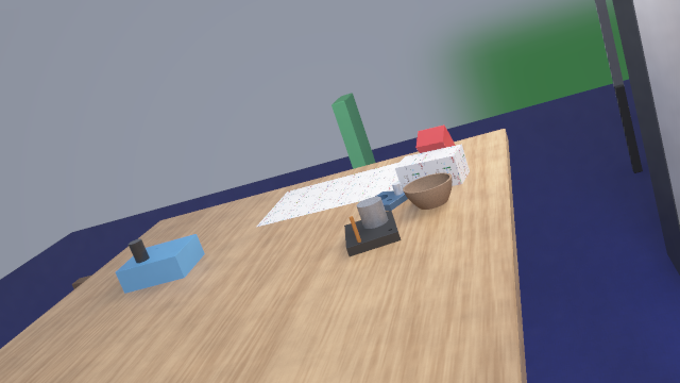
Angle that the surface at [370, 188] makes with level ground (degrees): 0
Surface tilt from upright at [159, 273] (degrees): 0
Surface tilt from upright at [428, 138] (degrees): 59
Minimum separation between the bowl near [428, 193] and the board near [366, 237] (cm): 3
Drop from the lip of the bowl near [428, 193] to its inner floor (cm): 3
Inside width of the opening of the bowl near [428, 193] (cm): 8
